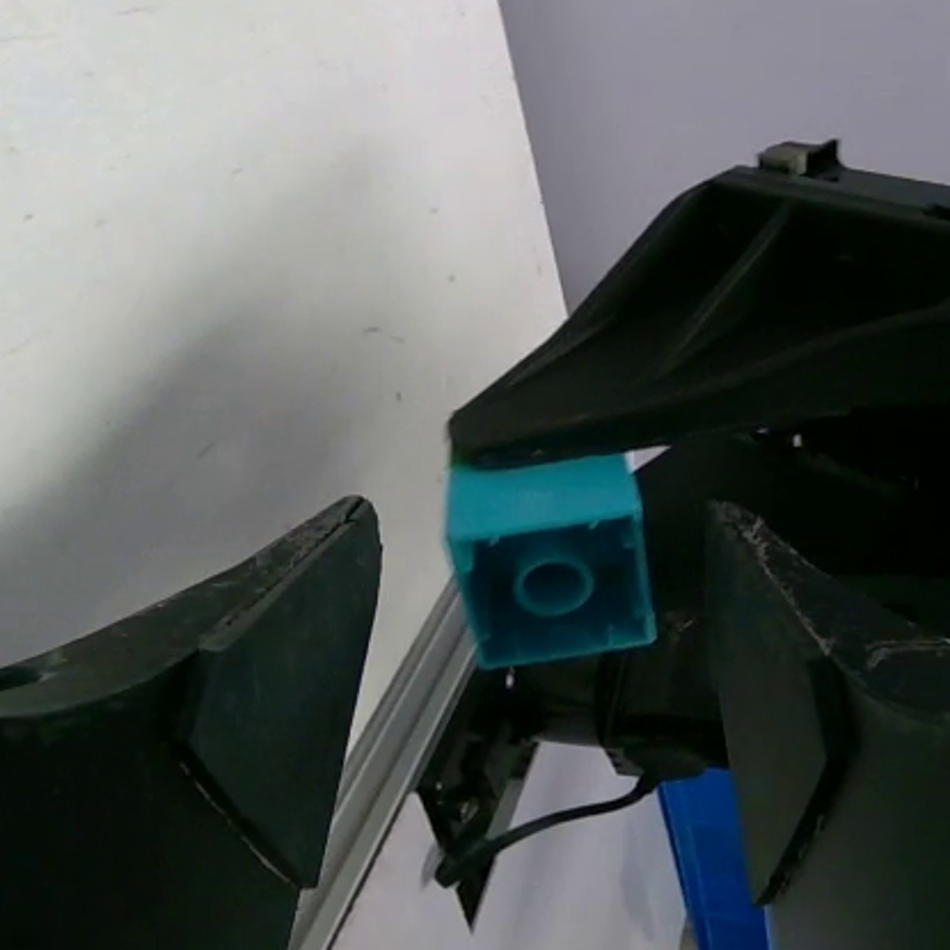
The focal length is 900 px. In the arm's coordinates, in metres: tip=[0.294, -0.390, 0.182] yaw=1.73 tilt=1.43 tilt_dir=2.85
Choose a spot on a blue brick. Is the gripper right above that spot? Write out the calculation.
Blue brick: at (545, 541)
Spot straight below the gripper: (538, 519)
Offset right in the picture ≈ 0.001 m
Offset up in the picture ≈ -0.003 m
Picture right, in the arm's axes = (cos(yaw), sin(yaw)) = (cos(1.73), sin(1.73)) = (-0.159, 0.987)
Picture up, in the arm's axes = (-sin(yaw), cos(yaw)) = (-0.987, -0.159)
Move = offset right × picture right + offset up × picture up = 0.001 × (-0.159, 0.987) + (-0.003) × (-0.987, -0.159) = (0.003, 0.001) m
New position = tip + move = (0.294, -0.390) + (0.003, 0.001) = (0.297, -0.389) m
Distance to move = √(0.003² + 0.001²) = 0.003 m
Lined up (within 0.02 m)? 0.003 < 0.02, so yes
